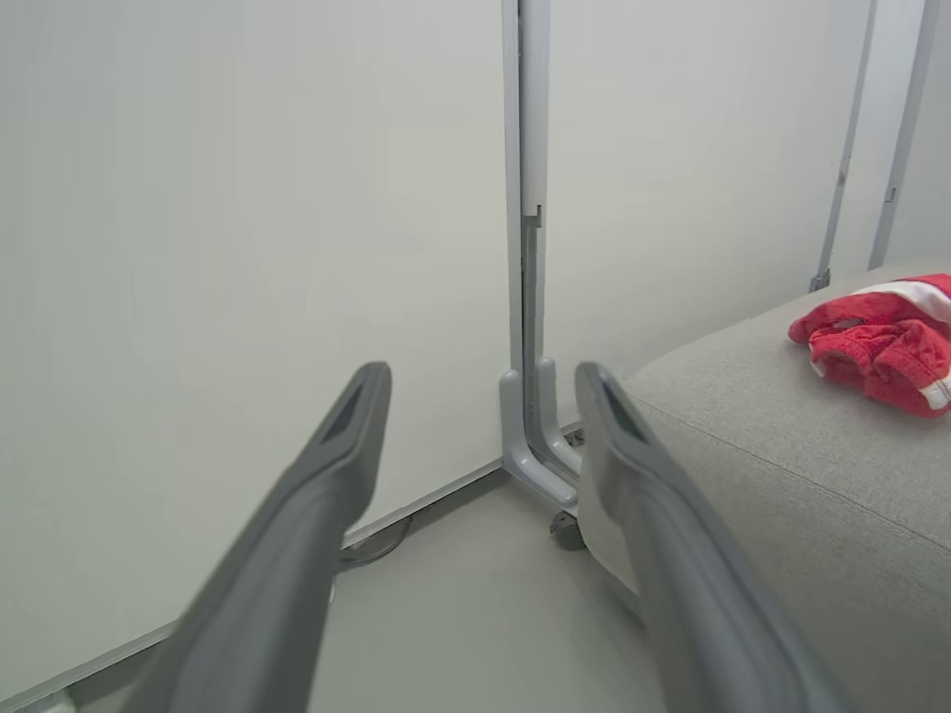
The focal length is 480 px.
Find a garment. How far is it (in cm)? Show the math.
Location: (898, 338)
Edge pixels: (871, 397), (917, 277)
Size in the image = sqrt((917 - 871)^2 + (397 - 277)^2) = 129 px
Physical size: about 11.1 cm
Depth = focal length * physical size / size in the image = 480 * 11.1 / 129 = 41.3 cm
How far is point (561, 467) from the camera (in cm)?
86.3
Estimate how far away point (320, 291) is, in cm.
57.6
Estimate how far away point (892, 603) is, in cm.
32.5
